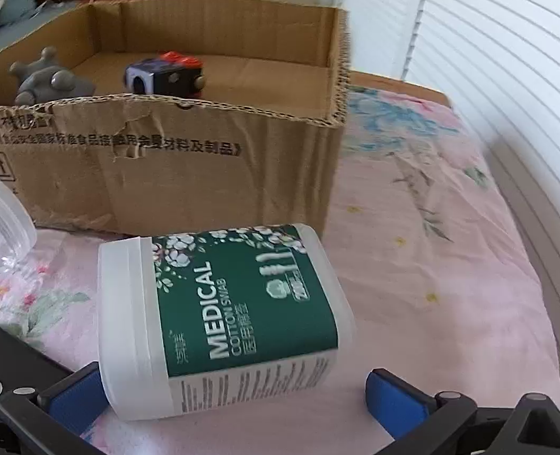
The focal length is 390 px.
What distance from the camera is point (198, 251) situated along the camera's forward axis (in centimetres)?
13.7

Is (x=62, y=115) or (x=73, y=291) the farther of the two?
(x=73, y=291)

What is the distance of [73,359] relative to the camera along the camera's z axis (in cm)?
14.3

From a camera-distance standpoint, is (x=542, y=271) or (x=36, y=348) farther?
(x=542, y=271)

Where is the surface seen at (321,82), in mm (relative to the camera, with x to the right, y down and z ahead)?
(36, -123, 318)

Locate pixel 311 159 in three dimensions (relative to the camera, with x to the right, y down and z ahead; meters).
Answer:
(0.012, -0.025, 0.145)

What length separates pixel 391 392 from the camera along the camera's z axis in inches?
4.34

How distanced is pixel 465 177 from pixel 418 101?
12.3 centimetres

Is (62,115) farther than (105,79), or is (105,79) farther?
(105,79)

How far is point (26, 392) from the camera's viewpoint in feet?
0.255

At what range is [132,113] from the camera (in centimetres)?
13.8

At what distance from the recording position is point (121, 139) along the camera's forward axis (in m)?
0.148

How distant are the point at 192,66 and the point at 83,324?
0.183 m

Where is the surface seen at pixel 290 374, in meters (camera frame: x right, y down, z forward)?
(0.004, 0.048, 0.124)

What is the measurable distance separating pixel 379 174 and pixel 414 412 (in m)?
0.180

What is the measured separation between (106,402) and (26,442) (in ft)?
0.197

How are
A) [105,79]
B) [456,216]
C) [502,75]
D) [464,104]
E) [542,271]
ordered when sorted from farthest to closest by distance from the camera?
1. [464,104]
2. [502,75]
3. [542,271]
4. [105,79]
5. [456,216]

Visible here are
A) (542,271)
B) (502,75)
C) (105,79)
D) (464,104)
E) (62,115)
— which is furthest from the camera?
(464,104)

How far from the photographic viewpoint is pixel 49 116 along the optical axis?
5.55 inches

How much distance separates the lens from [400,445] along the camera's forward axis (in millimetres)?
65

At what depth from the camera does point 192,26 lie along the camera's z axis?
13.37 inches

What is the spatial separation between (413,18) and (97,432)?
760 mm

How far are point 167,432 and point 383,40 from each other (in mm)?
956
